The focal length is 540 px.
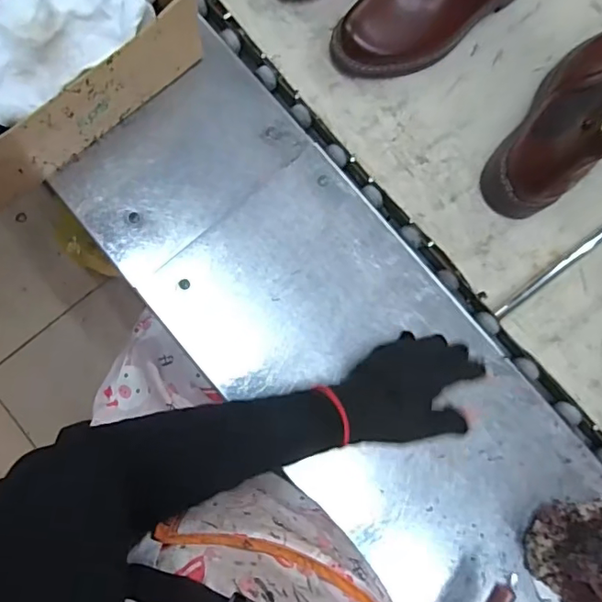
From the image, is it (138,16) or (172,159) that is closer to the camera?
(138,16)

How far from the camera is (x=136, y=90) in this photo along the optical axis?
0.494 metres

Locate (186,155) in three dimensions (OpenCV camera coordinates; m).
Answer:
(-0.116, -0.145, 0.533)

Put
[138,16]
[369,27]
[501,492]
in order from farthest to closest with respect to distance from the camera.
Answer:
[369,27], [501,492], [138,16]

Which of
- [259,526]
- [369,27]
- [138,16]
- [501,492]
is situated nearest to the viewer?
[259,526]

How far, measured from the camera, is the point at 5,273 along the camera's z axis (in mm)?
1142

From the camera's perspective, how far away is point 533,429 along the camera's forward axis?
1.730 ft

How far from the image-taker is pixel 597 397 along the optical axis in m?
0.569

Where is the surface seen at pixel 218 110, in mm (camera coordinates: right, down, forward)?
(-85, -191, 542)

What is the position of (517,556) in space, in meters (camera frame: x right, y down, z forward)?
(0.187, 0.228, 0.505)

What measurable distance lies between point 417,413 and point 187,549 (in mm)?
205

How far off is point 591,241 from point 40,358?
106.5cm

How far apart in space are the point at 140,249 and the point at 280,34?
0.938 ft

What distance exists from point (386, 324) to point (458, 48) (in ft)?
1.042

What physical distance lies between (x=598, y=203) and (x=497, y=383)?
236 millimetres

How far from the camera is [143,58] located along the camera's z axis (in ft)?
1.501

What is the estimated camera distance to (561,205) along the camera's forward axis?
60.8 cm

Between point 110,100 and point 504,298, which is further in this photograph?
point 504,298

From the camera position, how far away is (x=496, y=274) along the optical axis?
588 millimetres

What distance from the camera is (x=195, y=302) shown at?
0.506 meters

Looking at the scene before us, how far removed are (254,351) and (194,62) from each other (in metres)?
0.294

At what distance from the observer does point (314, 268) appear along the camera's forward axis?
52.7 cm
